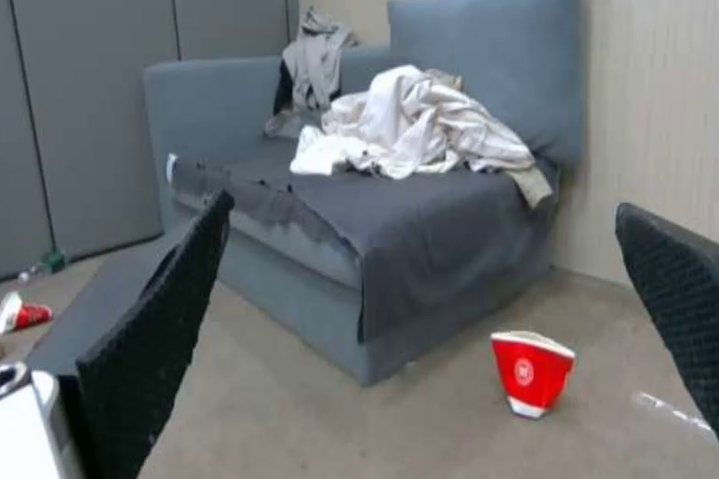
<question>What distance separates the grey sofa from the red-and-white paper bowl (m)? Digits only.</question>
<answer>0.357</answer>
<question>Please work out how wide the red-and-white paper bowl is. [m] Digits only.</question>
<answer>0.139</answer>
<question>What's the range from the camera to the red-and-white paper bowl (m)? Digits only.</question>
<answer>0.833</answer>
